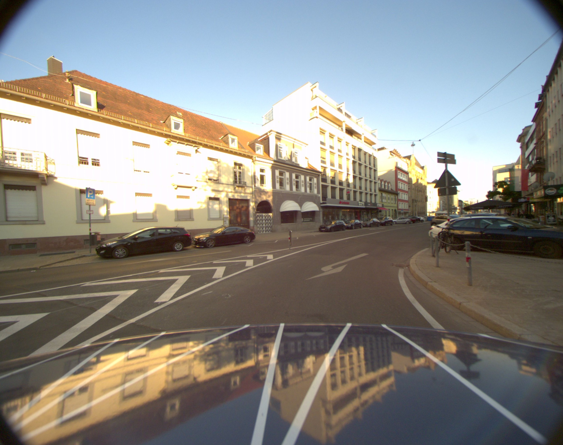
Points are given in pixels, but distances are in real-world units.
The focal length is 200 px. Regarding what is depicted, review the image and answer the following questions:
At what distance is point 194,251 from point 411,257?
11.9m

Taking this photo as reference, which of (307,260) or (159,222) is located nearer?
(307,260)

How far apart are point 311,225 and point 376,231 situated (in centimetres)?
877

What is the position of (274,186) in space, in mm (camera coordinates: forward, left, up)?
(23150, 989, 4399)

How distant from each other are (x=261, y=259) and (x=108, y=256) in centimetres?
742

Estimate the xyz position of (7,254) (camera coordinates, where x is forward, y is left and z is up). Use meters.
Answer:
(10.11, 14.07, -1.52)

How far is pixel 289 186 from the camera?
81.6ft

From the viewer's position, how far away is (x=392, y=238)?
49.7ft

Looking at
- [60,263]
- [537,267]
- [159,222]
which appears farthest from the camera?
[159,222]

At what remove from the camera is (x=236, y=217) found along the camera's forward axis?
19971 mm

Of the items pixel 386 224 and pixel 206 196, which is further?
pixel 386 224

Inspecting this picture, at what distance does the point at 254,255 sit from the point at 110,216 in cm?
1051

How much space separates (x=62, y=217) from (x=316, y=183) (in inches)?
1004

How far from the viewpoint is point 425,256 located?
7.97 metres

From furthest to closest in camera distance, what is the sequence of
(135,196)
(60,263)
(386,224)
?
(386,224) → (135,196) → (60,263)

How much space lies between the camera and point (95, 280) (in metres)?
6.33

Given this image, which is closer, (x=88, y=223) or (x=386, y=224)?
(x=88, y=223)

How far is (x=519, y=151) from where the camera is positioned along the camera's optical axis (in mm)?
43795

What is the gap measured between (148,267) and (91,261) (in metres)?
4.25

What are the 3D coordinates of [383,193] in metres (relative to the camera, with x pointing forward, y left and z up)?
(48.33, -24.57, 7.74)

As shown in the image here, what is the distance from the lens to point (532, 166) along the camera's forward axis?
89.7 feet

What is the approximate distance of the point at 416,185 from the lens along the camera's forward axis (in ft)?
238

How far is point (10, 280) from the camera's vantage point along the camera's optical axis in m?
6.77
